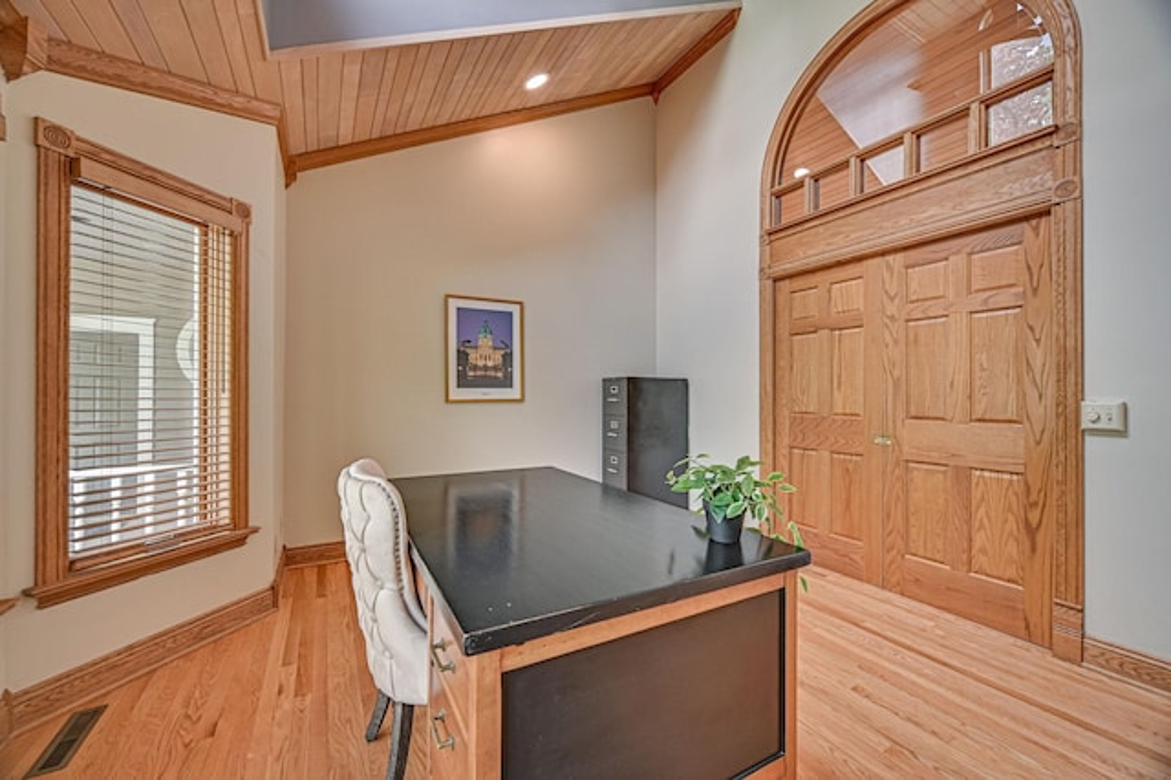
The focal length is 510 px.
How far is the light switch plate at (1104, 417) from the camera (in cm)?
205.1
